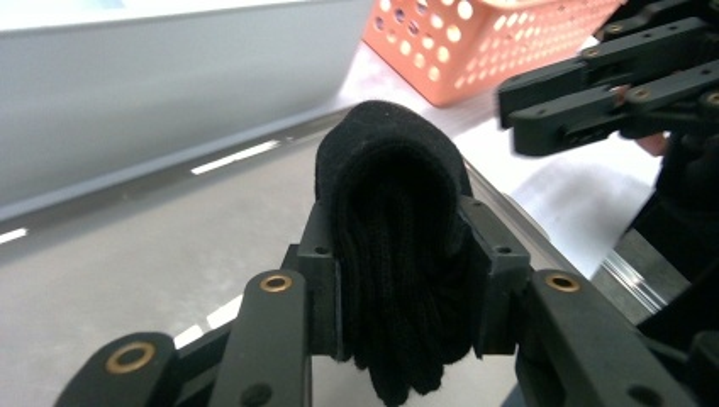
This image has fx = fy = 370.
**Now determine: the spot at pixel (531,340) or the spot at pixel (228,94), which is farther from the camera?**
spot at pixel (228,94)

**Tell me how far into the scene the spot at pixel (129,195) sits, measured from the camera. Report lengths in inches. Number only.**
6.4

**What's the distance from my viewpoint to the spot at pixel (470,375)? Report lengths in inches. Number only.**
6.4

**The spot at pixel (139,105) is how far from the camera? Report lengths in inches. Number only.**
5.6

